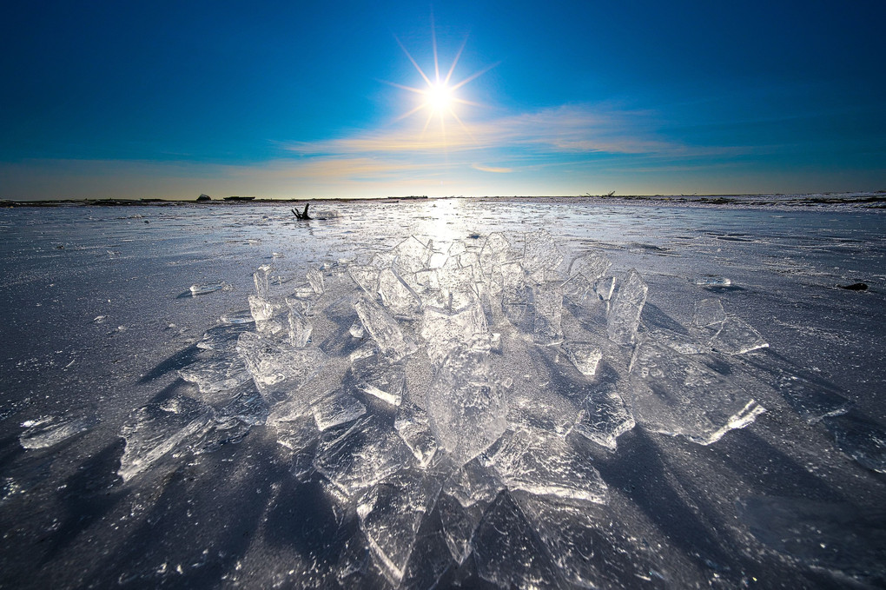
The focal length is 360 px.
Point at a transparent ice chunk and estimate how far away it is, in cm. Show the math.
Position in the image: (684, 395)
Edge pixels: (630, 370), (749, 423)
Size in pixels = √((749 − 630)² + (423 − 370)²) = 130 px
Actual size ≈ 18.2 cm
Depth = focal length × actual size / size in pixels = 360 × 18.2 / 130 = 50.4 cm
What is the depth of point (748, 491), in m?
0.39
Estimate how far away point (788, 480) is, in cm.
39.5
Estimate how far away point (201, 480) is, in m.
0.40
